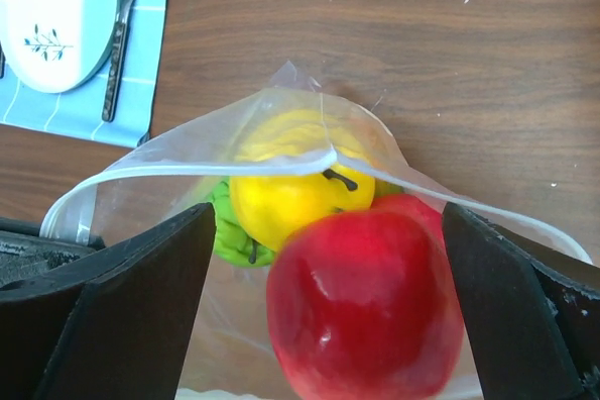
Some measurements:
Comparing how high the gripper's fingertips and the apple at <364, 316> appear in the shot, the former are higher.
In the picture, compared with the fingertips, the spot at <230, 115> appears higher.
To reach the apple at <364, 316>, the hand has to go right.
